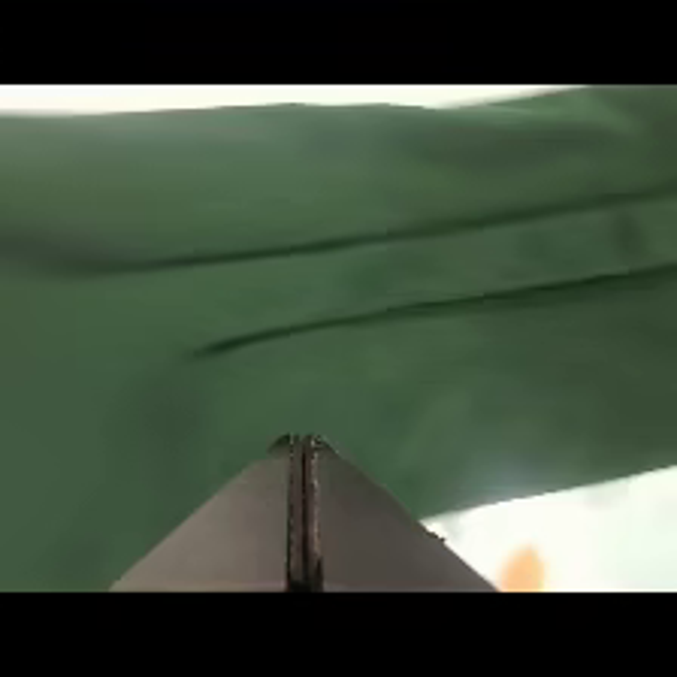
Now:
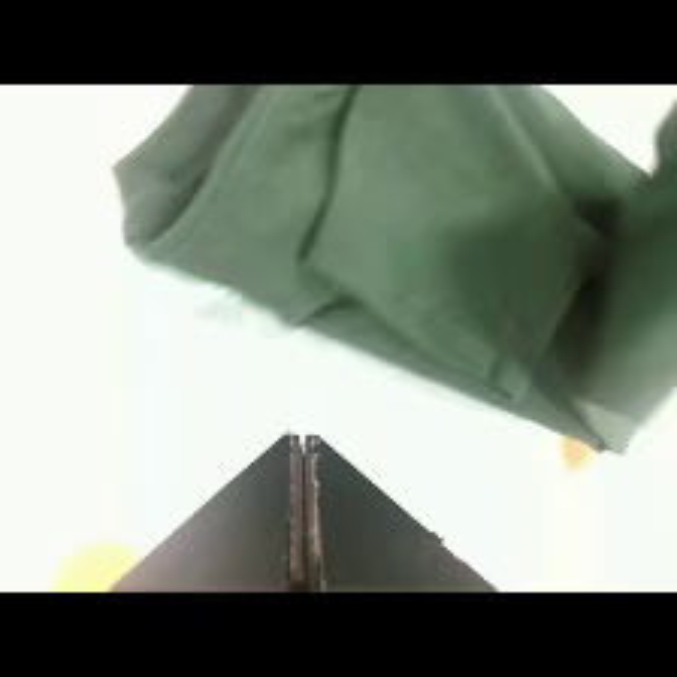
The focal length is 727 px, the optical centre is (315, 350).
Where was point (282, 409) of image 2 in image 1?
out of view
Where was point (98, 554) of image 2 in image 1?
out of view
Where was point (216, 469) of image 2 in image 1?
out of view
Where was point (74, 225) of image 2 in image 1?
out of view
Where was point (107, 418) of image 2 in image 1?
out of view
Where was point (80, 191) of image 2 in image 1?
out of view
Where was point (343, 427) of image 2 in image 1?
out of view
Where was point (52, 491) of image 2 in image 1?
out of view
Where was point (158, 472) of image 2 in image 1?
out of view
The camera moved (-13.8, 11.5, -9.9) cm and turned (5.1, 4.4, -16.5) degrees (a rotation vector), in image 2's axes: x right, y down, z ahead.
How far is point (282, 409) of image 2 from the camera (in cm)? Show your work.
Match in image 1: out of view, so can't triangulate
Depth by eye ~ 32.9 cm
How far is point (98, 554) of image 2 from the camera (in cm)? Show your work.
Match in image 1: out of view, so can't triangulate
Depth by eye ~ 28.4 cm
